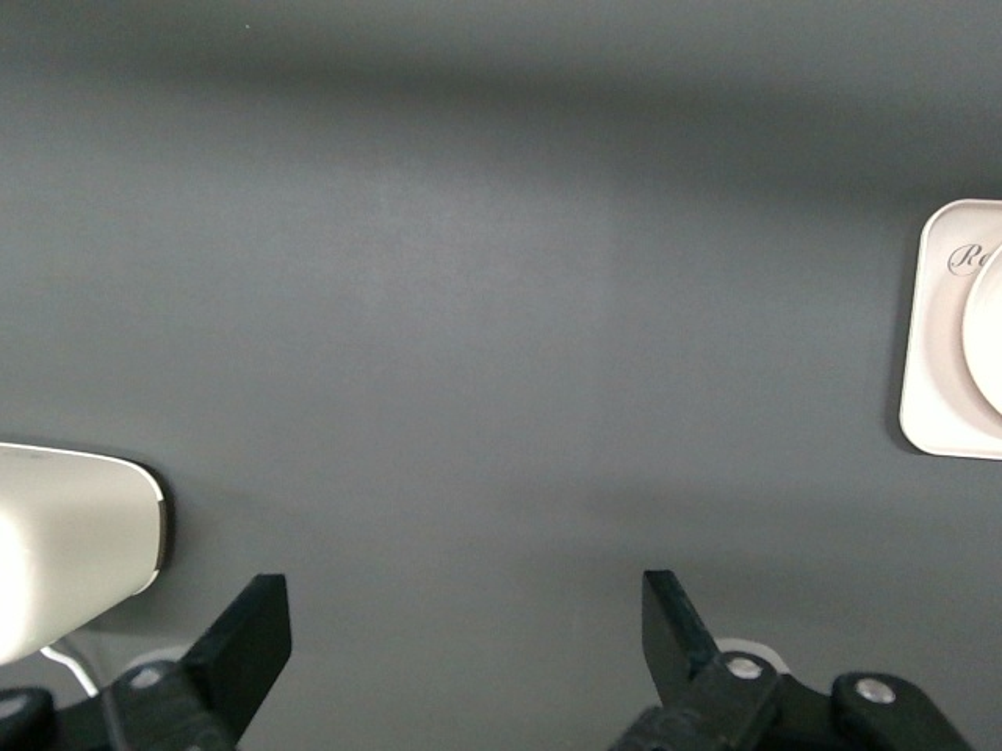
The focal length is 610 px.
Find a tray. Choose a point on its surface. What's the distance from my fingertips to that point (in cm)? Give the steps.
Where the fingertips would meet: at (467, 611), depth: about 16.4 cm
Tray: at (941, 391), depth: about 52.5 cm
Ahead = object depth - fingertip depth = 52.5 - 16.4 = 36.1 cm
Right of the fingertips: about 39.1 cm
Down from the fingertips: about -5.4 cm
Distance = sqrt(ahead^2 + right^2 + down^2) = sqrt(36.1^2 + 39.1^2 + (-5.4)^2) = 53.5 cm
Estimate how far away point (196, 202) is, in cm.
56.6
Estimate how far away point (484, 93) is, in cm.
53.9
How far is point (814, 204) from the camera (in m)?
0.525
